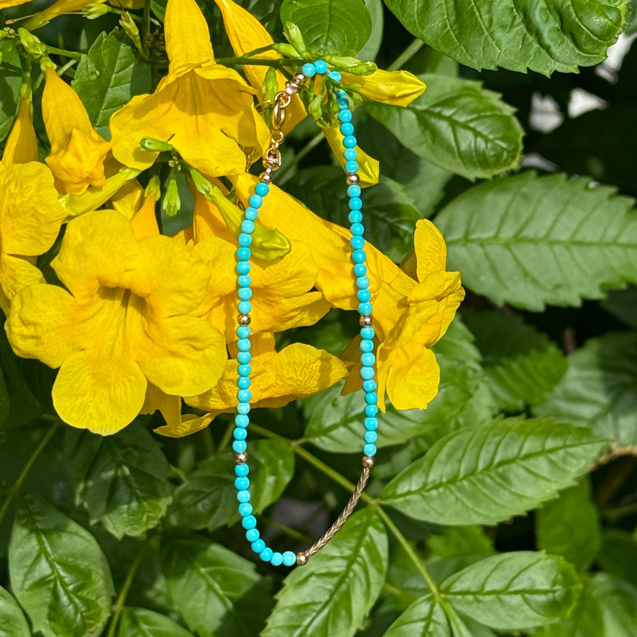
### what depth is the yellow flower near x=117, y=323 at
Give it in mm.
Approx. 187 millimeters.

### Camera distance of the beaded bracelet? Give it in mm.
Approx. 185 millimeters.

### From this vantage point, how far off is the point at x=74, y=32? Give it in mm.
Approx. 237 millimeters.

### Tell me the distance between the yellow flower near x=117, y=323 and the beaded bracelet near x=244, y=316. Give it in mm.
Approx. 23 millimeters.

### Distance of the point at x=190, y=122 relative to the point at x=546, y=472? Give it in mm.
Approx. 125 millimeters.

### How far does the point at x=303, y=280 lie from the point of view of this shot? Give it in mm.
Approx. 182 millimeters.

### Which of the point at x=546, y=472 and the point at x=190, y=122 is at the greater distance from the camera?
The point at x=546, y=472.

